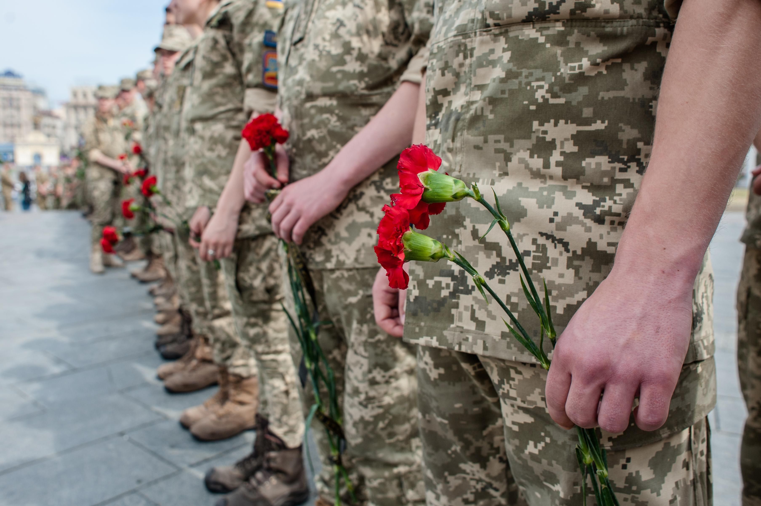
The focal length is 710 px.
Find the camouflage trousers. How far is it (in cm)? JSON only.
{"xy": [367, 395], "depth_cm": 139.1}
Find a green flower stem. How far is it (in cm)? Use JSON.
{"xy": [586, 436], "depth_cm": 88.0}
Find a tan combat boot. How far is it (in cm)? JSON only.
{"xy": [243, 465], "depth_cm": 190.1}
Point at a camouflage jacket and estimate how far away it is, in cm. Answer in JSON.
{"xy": [175, 134], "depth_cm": 267.4}
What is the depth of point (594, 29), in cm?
89.9
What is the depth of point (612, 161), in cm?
90.0
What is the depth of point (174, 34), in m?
3.159
